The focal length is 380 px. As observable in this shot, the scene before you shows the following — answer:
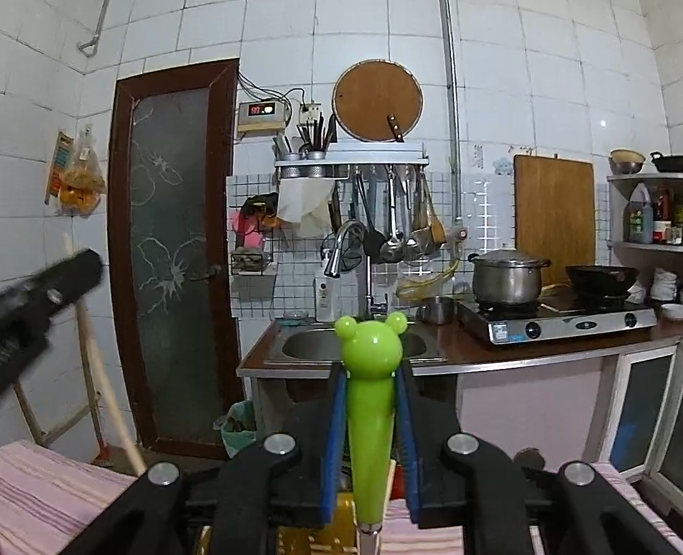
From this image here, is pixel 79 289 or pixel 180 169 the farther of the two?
pixel 180 169

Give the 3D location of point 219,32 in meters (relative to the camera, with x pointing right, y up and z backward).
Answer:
(-0.579, 1.115, -1.435)

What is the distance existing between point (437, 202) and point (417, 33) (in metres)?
0.783

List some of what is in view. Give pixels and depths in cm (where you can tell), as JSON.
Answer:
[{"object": "green bear-head handle", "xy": [371, 410], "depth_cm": 11.1}, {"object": "pink striped cloth", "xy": [55, 485]}]

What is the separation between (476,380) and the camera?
102.5 centimetres

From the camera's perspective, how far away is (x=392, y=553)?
0.359 m

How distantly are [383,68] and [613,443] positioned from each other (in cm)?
174.9

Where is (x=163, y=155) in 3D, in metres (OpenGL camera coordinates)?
(-0.810, 0.542, -1.534)

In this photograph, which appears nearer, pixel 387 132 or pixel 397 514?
pixel 397 514

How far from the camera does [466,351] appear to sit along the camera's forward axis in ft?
3.618

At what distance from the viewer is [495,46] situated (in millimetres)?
1421

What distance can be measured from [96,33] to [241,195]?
1.293 meters

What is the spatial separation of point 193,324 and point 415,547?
1.473 metres

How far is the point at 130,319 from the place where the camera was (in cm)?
163.3

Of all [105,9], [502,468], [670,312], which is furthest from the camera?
[105,9]

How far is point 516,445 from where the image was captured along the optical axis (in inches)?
42.63

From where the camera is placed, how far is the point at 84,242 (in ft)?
5.158

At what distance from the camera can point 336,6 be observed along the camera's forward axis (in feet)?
4.634
